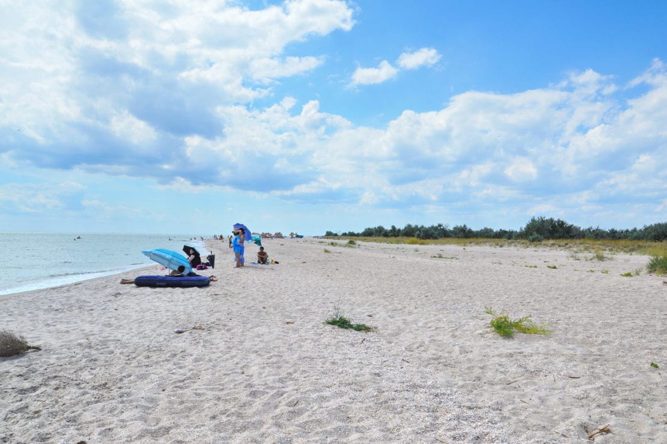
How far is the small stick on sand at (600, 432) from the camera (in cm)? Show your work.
Edges: (587, 436), (611, 429)
True size ~ 21.2 cm
Apparent size = sqrt((611 - 587)**2 + (436 - 429)**2) = 25 px
Focal length ~ 390 px
Depth = focal length * true size / apparent size = 390 * 21.2 / 25 = 330.7 cm
